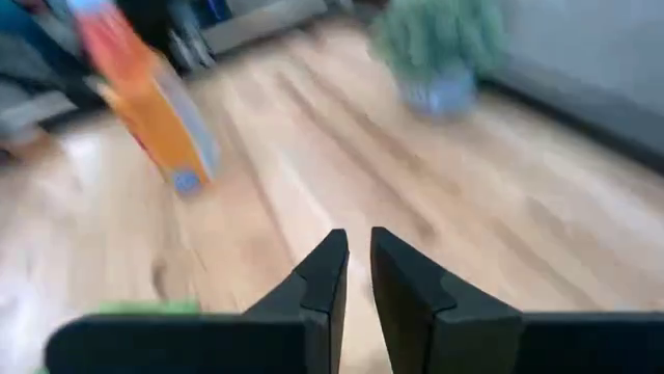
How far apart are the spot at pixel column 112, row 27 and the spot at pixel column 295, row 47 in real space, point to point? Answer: 31.5 cm
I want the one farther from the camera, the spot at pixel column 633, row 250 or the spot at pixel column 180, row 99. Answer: the spot at pixel column 180, row 99
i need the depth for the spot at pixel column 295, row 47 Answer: 57.5 cm
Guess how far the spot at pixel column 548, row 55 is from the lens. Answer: 38.9 cm
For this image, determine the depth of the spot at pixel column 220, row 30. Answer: 63.3 cm
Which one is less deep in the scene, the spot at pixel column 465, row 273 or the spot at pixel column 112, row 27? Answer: the spot at pixel column 465, row 273
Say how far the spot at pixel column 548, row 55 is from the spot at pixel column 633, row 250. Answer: 25.0 cm
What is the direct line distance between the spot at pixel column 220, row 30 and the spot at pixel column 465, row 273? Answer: 60.8 cm
